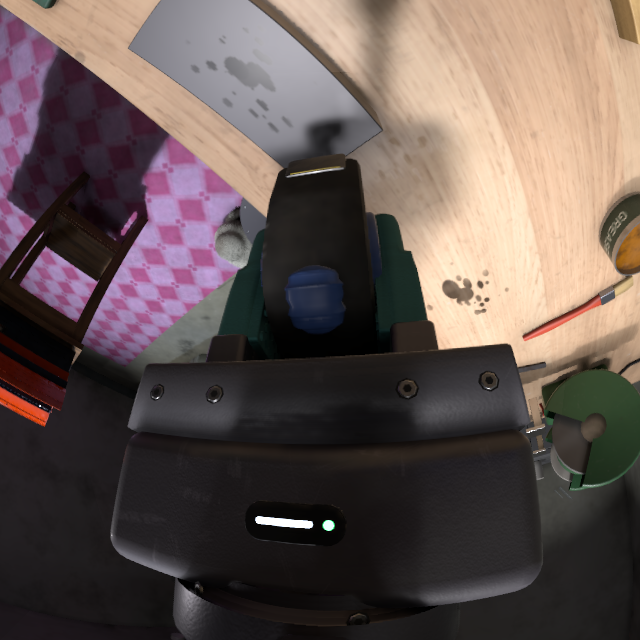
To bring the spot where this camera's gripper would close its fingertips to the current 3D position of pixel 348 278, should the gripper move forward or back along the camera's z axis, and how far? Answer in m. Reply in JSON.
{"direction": "back", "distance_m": 0.045}

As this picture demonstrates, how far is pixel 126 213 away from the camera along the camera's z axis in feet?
4.011

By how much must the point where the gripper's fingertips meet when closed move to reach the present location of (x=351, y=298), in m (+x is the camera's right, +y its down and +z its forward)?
(0.004, 0.021, -0.044)

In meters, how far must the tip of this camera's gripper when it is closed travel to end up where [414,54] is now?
0.140

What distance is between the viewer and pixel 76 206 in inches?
45.59

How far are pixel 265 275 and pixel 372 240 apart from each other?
34mm

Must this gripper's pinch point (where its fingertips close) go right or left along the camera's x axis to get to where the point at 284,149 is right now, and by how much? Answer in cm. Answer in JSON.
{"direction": "left", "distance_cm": 2.5}

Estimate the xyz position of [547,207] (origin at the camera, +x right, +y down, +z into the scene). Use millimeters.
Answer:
(194, -96, 208)

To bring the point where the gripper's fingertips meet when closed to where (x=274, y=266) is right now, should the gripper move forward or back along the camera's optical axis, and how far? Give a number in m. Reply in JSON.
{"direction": "back", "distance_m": 0.041}

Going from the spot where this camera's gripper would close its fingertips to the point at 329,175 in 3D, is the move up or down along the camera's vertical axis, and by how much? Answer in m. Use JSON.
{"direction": "up", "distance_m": 0.023}

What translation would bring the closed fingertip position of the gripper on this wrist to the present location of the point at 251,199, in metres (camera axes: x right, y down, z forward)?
(-0.058, -0.067, 0.100)

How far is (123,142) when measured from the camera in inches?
36.90

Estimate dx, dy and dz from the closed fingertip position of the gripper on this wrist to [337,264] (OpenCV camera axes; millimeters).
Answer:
(0, 11, -44)

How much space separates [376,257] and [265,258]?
0.033 meters

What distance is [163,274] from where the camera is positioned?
155.9 centimetres

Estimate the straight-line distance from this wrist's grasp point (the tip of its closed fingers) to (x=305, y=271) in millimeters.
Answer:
49

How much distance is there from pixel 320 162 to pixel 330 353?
6.9cm

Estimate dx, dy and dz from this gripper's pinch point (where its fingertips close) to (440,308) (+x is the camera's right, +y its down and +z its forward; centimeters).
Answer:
(12.6, 1.4, 19.8)

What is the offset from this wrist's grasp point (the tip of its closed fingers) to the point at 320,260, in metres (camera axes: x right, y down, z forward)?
(-0.005, 0.010, -0.043)

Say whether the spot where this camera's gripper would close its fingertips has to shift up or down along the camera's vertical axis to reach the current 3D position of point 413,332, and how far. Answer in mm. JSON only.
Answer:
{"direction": "down", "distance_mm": 30}
